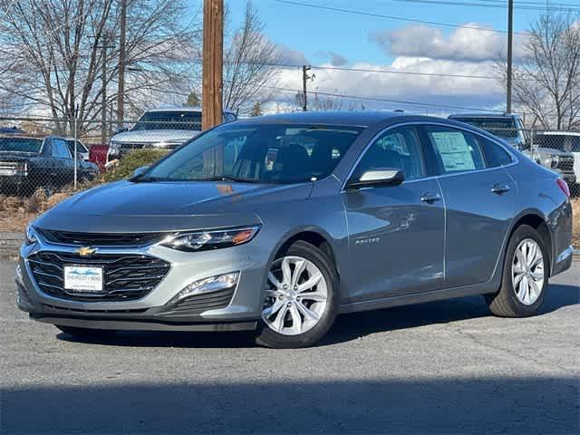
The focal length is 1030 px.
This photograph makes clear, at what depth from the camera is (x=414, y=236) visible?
7.60 m

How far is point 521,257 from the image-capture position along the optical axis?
28.3 feet

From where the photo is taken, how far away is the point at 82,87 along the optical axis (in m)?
32.1

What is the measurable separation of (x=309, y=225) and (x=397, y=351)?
3.45 feet

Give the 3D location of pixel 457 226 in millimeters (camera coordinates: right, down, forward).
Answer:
(1290, 66, 7961)

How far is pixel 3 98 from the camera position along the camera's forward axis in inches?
1193

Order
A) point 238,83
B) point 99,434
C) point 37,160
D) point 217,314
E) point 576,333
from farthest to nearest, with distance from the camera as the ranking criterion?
point 238,83 > point 37,160 > point 576,333 > point 217,314 > point 99,434

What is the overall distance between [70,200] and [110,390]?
1.86 metres

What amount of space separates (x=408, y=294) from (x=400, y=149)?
1.11m

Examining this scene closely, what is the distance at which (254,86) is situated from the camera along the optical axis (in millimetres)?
40375

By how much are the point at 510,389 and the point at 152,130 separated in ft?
48.9

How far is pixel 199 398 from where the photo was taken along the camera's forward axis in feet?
18.2

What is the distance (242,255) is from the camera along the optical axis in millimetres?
6480

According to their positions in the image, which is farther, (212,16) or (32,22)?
(32,22)

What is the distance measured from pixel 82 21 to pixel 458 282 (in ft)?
79.3

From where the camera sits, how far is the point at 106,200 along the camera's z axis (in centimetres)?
695

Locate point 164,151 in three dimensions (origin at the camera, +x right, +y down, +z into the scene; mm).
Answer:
(-2104, -1101, 17297)

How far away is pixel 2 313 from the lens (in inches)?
334

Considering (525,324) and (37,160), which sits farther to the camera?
(37,160)

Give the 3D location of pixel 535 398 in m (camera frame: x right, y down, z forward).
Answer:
(1.37, 1.01, 5.77)

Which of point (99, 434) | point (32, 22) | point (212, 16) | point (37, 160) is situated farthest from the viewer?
point (32, 22)

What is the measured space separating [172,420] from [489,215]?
3.95 m

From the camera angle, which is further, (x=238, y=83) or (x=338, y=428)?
(x=238, y=83)
